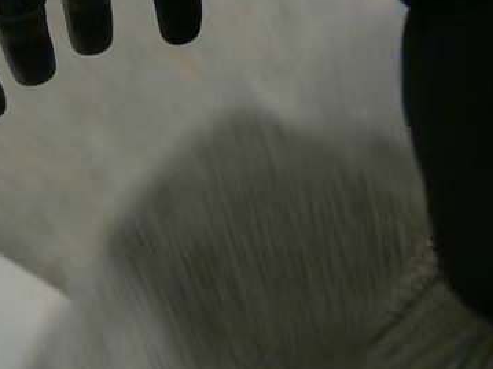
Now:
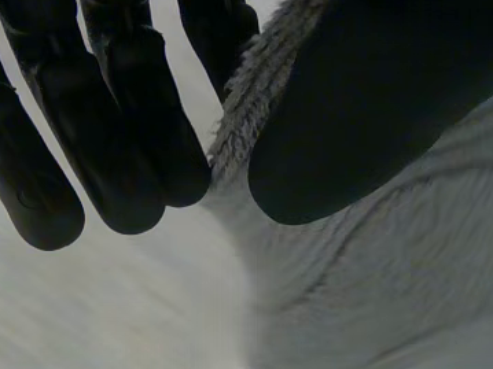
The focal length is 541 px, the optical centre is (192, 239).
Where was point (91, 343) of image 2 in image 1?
out of view
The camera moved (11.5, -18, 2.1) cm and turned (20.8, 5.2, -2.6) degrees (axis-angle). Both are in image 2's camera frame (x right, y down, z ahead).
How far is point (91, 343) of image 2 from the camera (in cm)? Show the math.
Same point in image 1: out of view, so can't triangulate
Depth ≈ 55.6 cm
